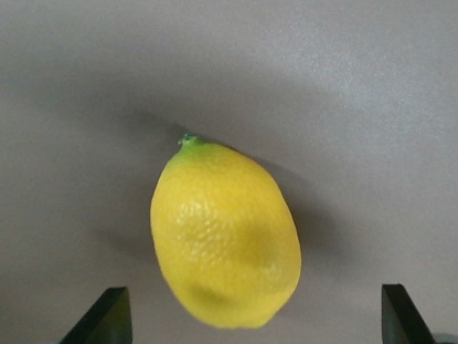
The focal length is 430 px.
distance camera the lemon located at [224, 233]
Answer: About 177 millimeters.
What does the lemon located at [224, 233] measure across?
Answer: About 74 millimeters.
